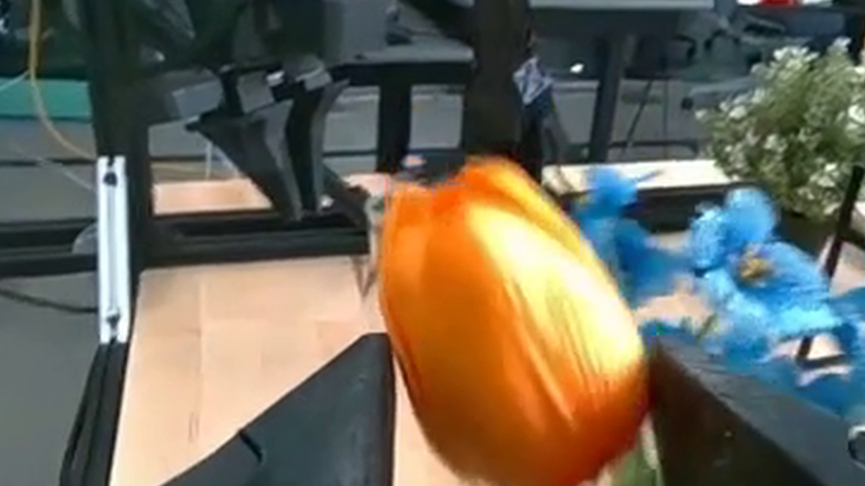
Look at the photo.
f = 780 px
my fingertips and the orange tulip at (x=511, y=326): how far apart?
roughly 1.2 cm

